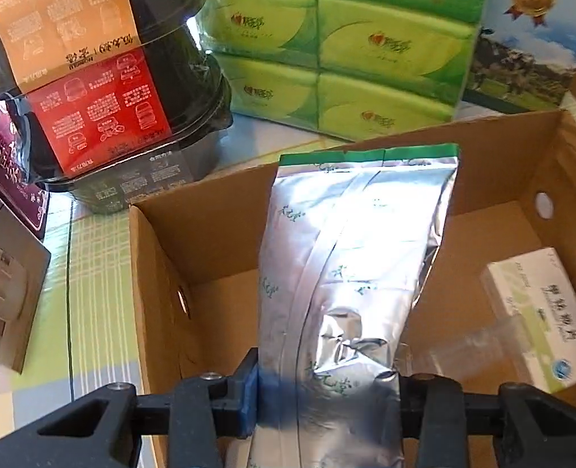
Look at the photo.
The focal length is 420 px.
> Quick one: how much further out is point (197,149) than point (368,196)? (Unit: cm)
Approx. 25.7 centimeters
> Quick one: how much further out is point (457,311) than point (376,466)? (Unit: cm)
Approx. 23.1 centimeters
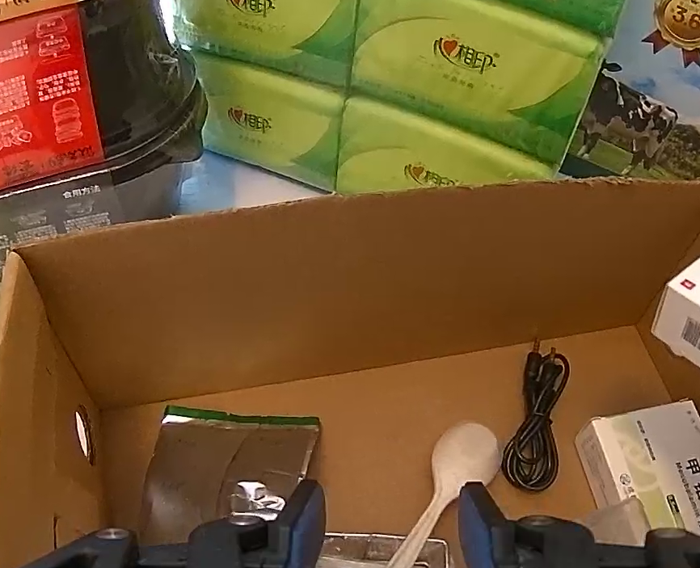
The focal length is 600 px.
> Quick one: how much further out is point (245,105) than point (175,401)? (Unit: cm)
Approx. 8.4 centimeters
